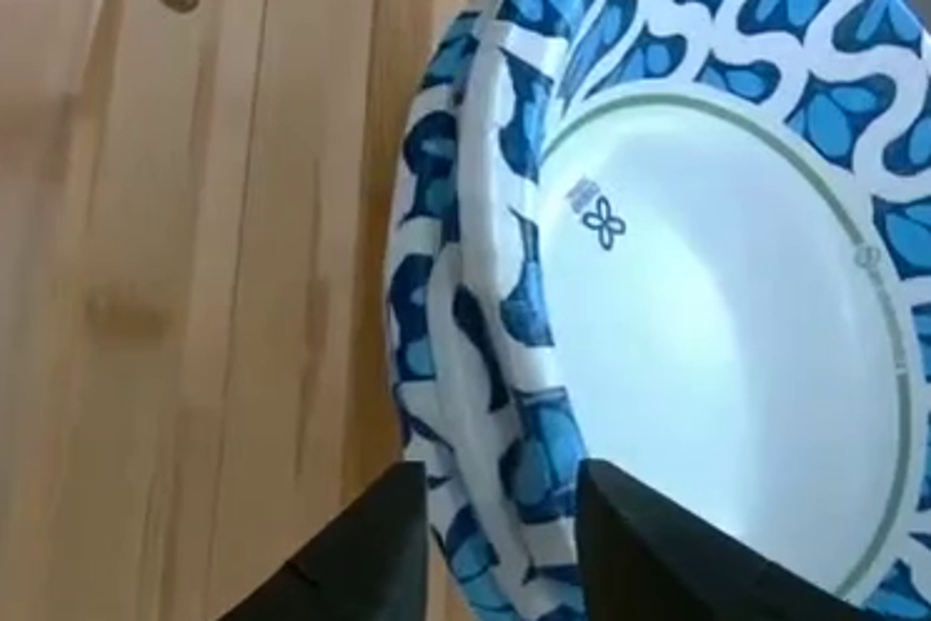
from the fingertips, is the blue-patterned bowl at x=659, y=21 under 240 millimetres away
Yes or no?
Yes
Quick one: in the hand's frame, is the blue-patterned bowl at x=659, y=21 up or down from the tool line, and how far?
65 millimetres up
